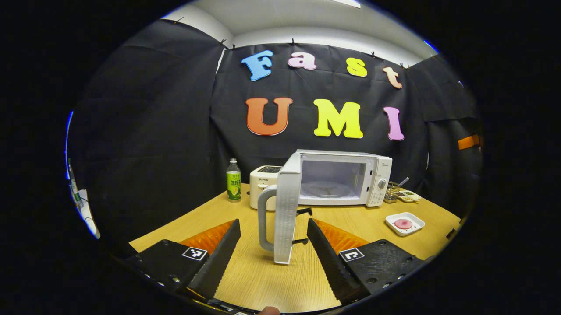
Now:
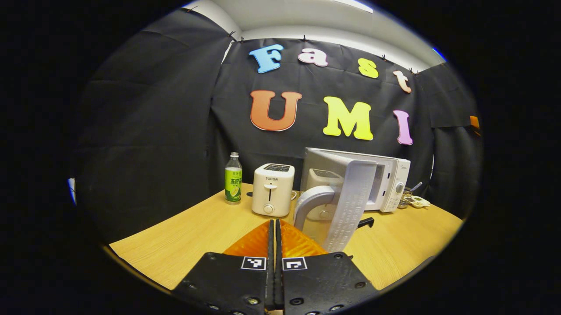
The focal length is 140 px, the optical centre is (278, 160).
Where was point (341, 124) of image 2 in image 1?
[331, 125]
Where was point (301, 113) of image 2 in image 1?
[293, 117]
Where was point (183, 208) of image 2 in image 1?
[192, 208]
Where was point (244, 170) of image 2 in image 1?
[242, 172]
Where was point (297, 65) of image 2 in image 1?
[287, 70]
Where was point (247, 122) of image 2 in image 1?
[244, 128]
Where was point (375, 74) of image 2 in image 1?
[364, 73]
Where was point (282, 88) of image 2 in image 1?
[273, 94]
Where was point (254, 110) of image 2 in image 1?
[250, 117]
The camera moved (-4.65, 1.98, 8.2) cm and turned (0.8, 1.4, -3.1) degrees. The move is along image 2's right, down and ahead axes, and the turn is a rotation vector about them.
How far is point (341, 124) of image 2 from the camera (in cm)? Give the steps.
Match in image 1: (331, 125)
Lens distortion: too large to triangulate
Estimated depth ~ 74.2 cm
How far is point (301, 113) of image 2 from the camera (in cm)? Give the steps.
Match in image 1: (293, 117)
Lens distortion: too large to triangulate
Estimated depth ~ 76.2 cm
